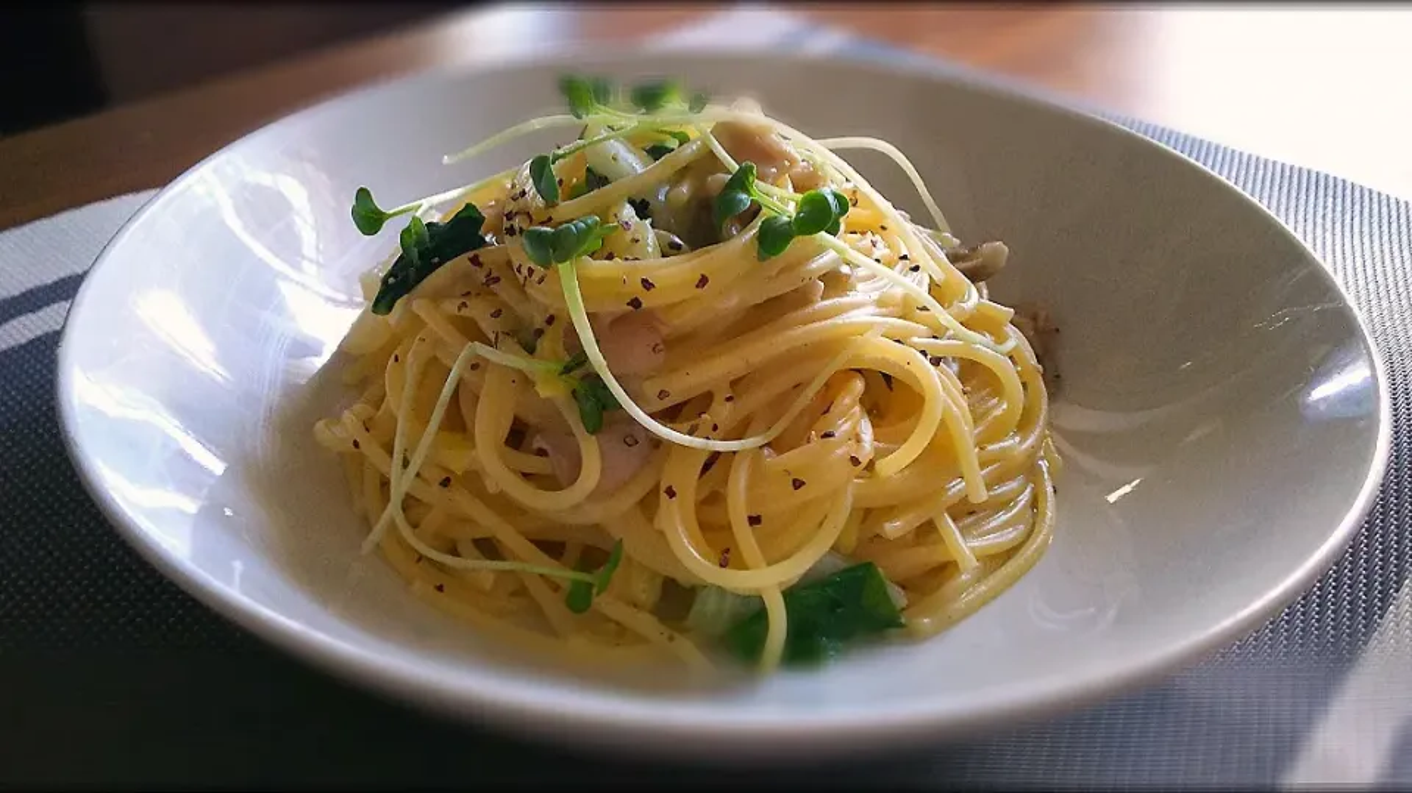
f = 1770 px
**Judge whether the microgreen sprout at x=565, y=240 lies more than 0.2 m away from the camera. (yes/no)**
Yes

